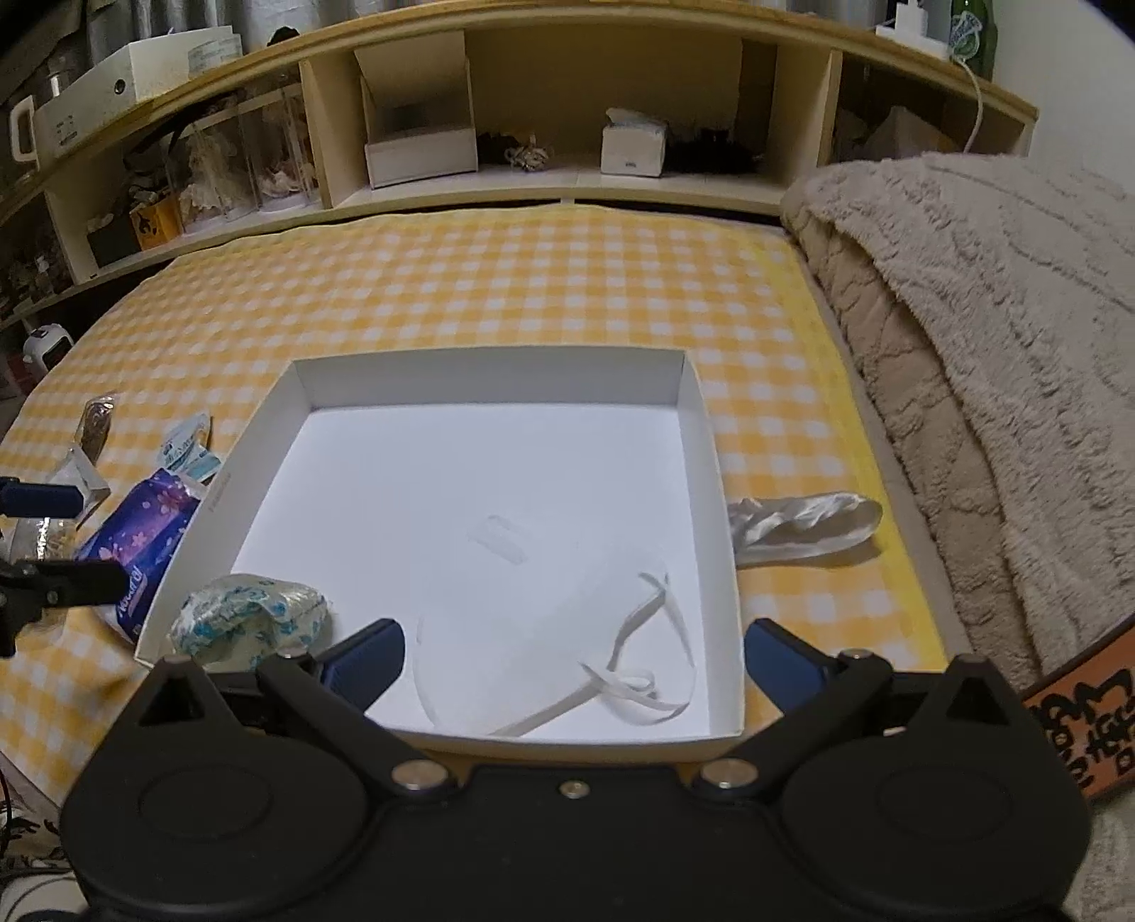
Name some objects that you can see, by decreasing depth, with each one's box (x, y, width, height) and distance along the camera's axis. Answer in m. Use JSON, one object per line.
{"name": "small white tissue box", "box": [601, 125, 64, 52], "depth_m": 0.640}
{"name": "open white cardboard box", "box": [355, 30, 123, 159], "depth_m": 0.638}
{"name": "clear plastic container", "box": [238, 84, 79, 127], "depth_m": 0.629}
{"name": "clear plastic container", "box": [167, 104, 89, 130], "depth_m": 0.622}
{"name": "white cardboard box lid", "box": [354, 30, 112, 76], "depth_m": 0.580}
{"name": "white cardboard box lid", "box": [135, 346, 609, 412], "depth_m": 0.393}
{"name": "blue white plastic packet", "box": [157, 411, 64, 73], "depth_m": 0.374}
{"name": "open white cardboard box", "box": [136, 346, 608, 413], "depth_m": 0.349}
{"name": "crumpled plastic wrapper", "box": [728, 492, 154, 75], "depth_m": 0.313}
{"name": "blue white plastic packet", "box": [77, 470, 122, 173], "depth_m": 0.270}
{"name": "white face mask", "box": [411, 517, 286, 221], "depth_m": 0.254}
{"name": "crumpled plastic wrapper", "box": [170, 574, 159, 97], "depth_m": 0.217}

